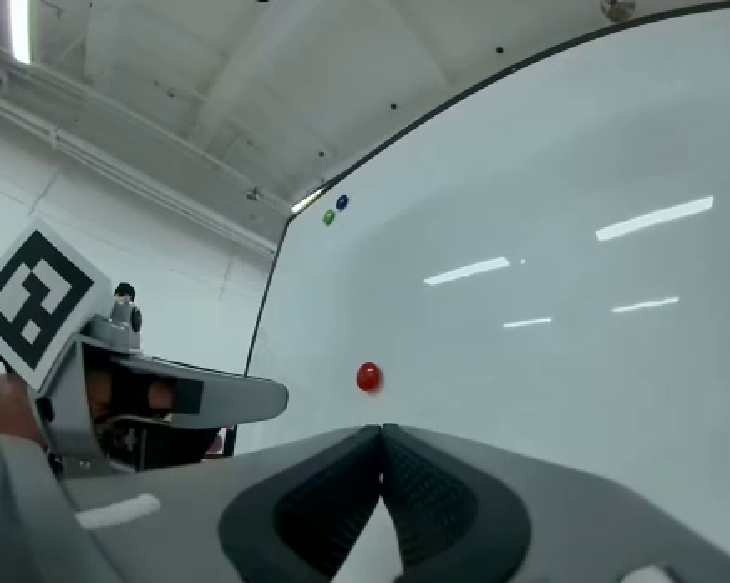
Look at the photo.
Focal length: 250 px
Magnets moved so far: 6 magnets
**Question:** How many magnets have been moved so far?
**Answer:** 6 magnets

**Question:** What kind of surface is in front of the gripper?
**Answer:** A glossy whiteboard

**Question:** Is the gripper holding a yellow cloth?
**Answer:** No, there is no yellow cloth in the gripper.

**Question:** Can you tell how far the red magnet at (370, 375) is from the camera (millimetres)?
**Answer:** 252

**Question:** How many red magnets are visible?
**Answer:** There is one red magnet.

